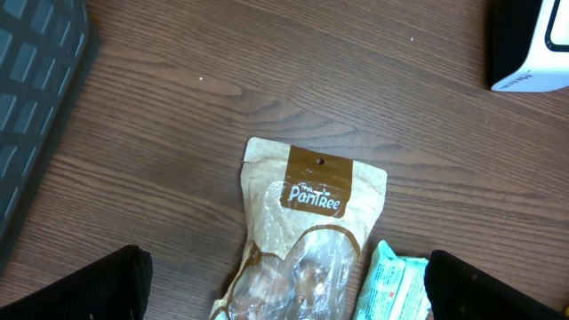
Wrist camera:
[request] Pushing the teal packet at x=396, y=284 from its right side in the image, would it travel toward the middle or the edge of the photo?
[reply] the middle
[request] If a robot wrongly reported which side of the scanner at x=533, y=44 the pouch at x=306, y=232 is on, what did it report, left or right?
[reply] right
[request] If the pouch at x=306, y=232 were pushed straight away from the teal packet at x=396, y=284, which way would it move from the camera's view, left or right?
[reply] left
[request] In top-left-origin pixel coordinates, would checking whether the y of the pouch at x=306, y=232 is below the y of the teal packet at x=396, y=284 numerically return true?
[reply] yes
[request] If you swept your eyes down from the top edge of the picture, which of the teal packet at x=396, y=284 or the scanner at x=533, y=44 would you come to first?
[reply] the scanner
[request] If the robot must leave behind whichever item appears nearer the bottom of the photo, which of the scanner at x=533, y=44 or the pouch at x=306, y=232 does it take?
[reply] the scanner
